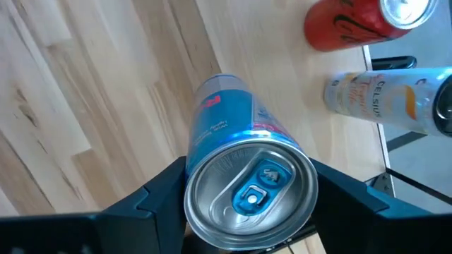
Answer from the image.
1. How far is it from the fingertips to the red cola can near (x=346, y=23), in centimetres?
Around 19.3 cm to the red cola can near (x=346, y=23).
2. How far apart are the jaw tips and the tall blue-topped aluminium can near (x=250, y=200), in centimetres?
Roughly 2.8 cm.
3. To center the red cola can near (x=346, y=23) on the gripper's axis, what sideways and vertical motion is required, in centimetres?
To center the red cola can near (x=346, y=23) on the tool axis, the gripper moves 10.2 cm right and 7.3 cm up.
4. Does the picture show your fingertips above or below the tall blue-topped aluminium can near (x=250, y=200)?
The fingertips appear above the tall blue-topped aluminium can near (x=250, y=200) in the picture.
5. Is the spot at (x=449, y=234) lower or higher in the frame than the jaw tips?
In the frame, the spot at (x=449, y=234) appears lower than the jaw tips.
